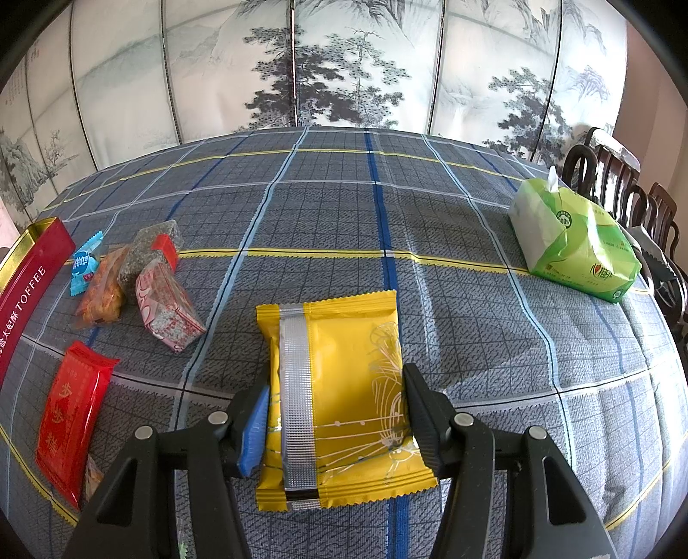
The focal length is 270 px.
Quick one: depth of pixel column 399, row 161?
Depth: 0.301 m.
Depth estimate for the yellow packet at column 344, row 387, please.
Roughly 0.101 m from the viewpoint.
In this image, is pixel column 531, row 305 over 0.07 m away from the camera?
Yep
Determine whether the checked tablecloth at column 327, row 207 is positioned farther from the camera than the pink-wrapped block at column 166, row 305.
Yep
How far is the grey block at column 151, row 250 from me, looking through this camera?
Depth: 0.148 m.
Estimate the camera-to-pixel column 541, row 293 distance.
It's roughly 0.164 m from the lens.
